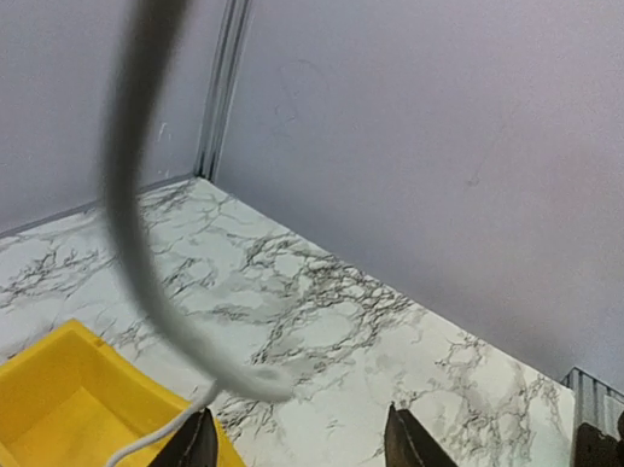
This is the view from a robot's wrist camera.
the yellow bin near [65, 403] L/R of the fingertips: Left.
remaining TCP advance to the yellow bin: 5.1 in.
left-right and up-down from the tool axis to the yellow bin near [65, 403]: Left: 7.7 in and down: 6.7 in.
